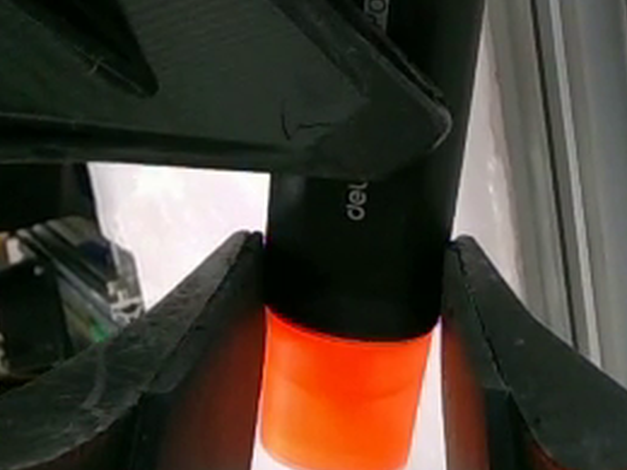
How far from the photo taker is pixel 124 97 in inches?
4.32

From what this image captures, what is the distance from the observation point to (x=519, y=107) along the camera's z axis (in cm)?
30.5

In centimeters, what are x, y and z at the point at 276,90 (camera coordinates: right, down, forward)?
(-0.4, -1.7, 10.9)

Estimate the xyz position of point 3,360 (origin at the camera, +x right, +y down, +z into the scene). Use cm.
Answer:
(-30.7, 12.2, 98.9)

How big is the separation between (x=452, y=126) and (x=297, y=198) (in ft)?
0.076

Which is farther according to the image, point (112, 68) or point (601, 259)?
point (601, 259)

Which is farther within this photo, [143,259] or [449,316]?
[143,259]

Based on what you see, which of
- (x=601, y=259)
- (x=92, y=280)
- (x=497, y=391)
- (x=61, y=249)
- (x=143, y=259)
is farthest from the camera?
(x=61, y=249)

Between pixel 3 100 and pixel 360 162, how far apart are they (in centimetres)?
4.2

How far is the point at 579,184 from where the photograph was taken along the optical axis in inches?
11.58

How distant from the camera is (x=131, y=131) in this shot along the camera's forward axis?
0.113 metres

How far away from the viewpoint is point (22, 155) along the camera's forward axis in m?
0.113

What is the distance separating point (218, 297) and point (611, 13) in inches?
7.26

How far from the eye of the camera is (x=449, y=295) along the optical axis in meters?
0.126

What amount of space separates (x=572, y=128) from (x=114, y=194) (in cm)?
55.2

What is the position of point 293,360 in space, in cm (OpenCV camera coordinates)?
(-0.2, 1.2, 9.6)

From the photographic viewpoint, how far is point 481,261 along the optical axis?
0.435ft

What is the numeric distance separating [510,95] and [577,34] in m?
0.039

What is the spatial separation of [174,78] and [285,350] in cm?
3.4

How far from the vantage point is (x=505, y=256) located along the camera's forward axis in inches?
12.62

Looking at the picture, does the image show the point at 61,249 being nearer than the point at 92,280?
No

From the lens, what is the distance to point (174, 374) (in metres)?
0.093

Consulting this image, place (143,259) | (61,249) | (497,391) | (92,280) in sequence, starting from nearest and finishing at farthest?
(497,391) → (143,259) → (92,280) → (61,249)
